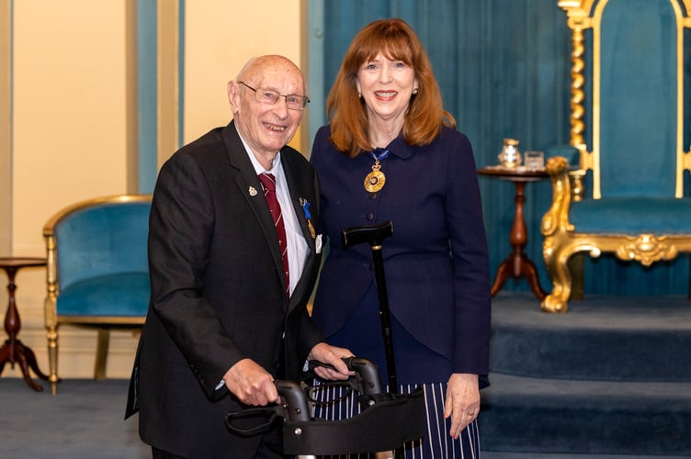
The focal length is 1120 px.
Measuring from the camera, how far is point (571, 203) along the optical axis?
593cm

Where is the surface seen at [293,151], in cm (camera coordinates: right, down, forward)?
(-12, -18, 263)

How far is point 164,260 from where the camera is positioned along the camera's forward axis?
7.42 ft

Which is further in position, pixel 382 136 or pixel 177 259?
pixel 382 136

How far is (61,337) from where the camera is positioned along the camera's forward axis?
6.48 metres

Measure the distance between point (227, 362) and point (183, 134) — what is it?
4626mm

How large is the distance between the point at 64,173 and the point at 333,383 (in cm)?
453

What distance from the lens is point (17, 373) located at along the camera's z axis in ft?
21.4

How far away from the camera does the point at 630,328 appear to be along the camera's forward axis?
526 centimetres

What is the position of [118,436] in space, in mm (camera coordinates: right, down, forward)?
(-1014, 924, 4992)

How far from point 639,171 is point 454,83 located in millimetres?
1292

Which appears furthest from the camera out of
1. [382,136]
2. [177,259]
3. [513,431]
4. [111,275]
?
[111,275]

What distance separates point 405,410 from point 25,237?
4816 millimetres

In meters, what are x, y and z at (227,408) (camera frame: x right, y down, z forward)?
(-0.25, 0.38, 2.35)

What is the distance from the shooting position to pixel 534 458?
479cm

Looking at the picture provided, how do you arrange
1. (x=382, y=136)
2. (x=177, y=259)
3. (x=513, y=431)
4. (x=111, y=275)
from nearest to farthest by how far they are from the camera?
1. (x=177, y=259)
2. (x=382, y=136)
3. (x=513, y=431)
4. (x=111, y=275)

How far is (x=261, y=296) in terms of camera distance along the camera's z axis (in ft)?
7.70

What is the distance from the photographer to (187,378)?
7.63ft

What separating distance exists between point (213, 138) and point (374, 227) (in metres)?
0.41

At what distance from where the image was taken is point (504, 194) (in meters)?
7.00

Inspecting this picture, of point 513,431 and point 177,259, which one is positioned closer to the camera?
point 177,259

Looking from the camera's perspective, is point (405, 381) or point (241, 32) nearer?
point (405, 381)

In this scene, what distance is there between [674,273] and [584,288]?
1.78ft
